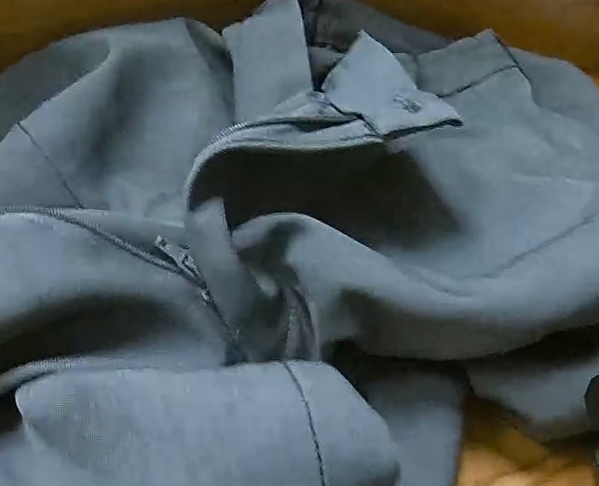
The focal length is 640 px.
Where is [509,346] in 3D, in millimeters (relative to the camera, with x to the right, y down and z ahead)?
(69, 30, 196)

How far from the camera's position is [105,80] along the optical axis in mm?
279

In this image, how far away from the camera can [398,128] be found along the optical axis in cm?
21.3

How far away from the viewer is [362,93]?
23.3cm

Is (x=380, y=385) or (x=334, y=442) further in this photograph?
(x=380, y=385)

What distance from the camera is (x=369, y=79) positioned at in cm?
24.0

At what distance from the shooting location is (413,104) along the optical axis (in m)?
0.223

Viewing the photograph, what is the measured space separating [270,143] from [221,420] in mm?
96

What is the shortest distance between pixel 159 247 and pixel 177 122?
0.114 m

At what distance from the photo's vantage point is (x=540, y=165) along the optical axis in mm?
281

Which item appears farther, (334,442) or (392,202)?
(392,202)

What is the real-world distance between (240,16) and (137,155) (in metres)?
0.116

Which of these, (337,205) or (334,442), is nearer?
(334,442)

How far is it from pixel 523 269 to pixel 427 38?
8.51 inches

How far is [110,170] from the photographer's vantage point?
10.38 inches

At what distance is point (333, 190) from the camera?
22.3cm

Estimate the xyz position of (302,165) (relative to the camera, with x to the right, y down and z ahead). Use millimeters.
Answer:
(2, -26, 212)
